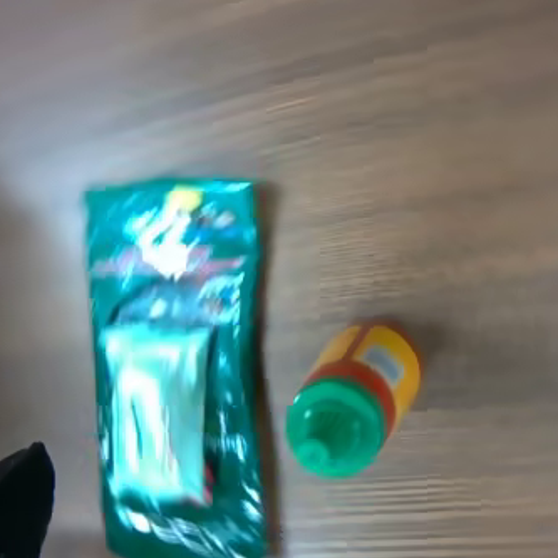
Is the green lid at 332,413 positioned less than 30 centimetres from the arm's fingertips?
yes

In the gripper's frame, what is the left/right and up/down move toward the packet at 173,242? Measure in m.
left 0.100, then down 0.064

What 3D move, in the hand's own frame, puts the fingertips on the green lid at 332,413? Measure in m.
right 0.007, then down 0.070, then forward 0.105

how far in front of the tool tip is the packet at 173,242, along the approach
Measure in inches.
11.1

